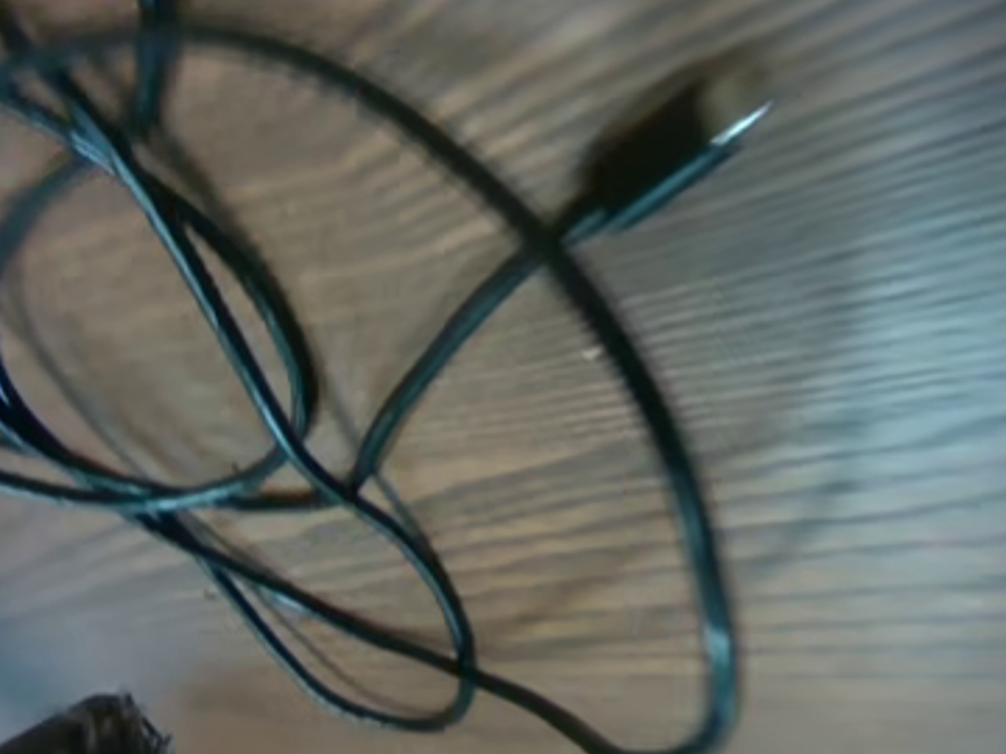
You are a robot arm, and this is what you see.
Question: need width of the small plug at [669, 143]
In millimeters, please.
Answer: 13

Question: Guess how far the small plug at [669, 143] is from the lens. In millimeters, please.
Answer: 137

